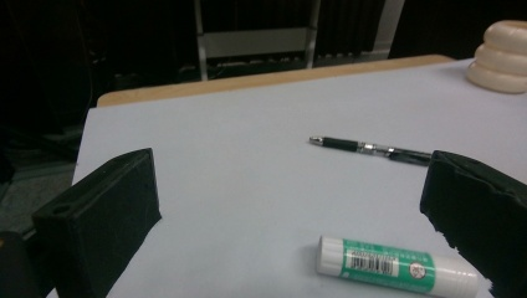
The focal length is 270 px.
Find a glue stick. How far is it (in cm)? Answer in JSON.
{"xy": [395, 265], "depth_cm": 17.2}
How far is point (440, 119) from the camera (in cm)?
37.8
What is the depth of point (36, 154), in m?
1.25
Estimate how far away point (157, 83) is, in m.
1.77
